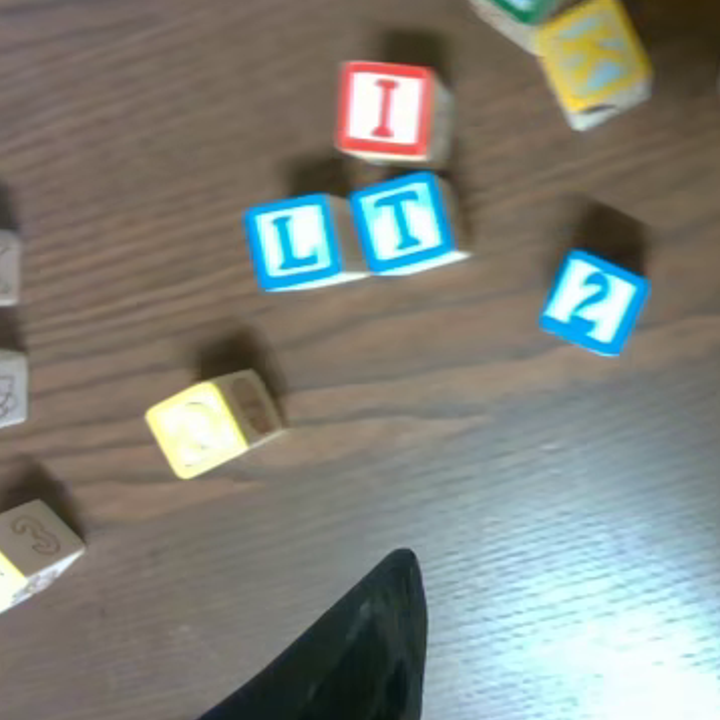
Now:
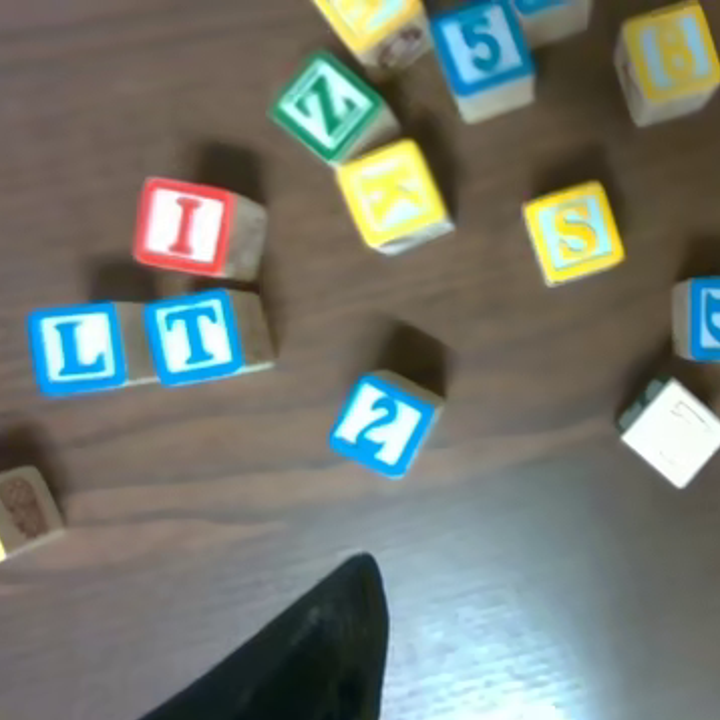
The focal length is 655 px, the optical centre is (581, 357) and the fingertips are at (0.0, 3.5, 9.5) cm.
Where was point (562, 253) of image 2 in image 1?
out of view
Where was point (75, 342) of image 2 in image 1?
[291, 236]
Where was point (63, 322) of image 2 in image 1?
[278, 217]
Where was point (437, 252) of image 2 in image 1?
[628, 125]
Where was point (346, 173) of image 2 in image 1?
[544, 36]
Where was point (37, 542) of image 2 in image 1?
[265, 439]
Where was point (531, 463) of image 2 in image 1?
out of view
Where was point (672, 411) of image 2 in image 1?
out of view
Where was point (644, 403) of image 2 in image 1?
out of view
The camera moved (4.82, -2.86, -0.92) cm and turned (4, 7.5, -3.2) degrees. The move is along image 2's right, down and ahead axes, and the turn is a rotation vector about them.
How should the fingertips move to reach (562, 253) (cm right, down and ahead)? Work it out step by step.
Same point in image 1: out of view, so can't triangulate
Estimated depth ≈ 23.9 cm
Right of the camera = (x − centre x) × depth / focal length = (562 − 581) × 23.9 / 655 = -0.7 cm
Down from the camera = (y − centre y) × depth / focal length = (253 − 357) × 23.9 / 655 = -3.8 cm
From the fingertips = (right, down, depth) − fingertips = (-0.7, -3.8, 23.9) − (0.0, 3.5, 9.5) = (-0.7, -7.3, 14.4) cm
If I closed now, would that point be between the fingertips? no
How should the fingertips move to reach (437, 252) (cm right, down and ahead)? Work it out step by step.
Same point in image 1: (628, 125)
Lens distortion: small
Corrected for the turn = (628, 125) rotated by (-4, -7.5, 3.2) degrees = (553, 176)
Parallax in x = 553 − 437 = 116 px
Pixels from centre = 553 − 581 = -28 px
Depth = (focal length × move right − pixels from centre × move ahead) / parallax = (655 × 4.82 − (-28) × (-0.92)) / 116 = (3157.1 − 25.76) / 116 = 3131.34 / 116 = 27.0 cm
Right of the camera = (x − centre x) × depth / focal length = (437 − 581) × 27.0 / 655 = -5.9 cm
Down from the camera = (y − centre y) × depth / focal length = (252 − 357) × 27.0 / 655 = -4.3 cm
From the fingertips = (right, down, depth) − fingertips = (-5.9, -4.3, 27.0) − (0.0, 3.5, 9.5) = (-5.9, -7.8, 17.5) cm
If I closed now, would that point be between the fingertips? no
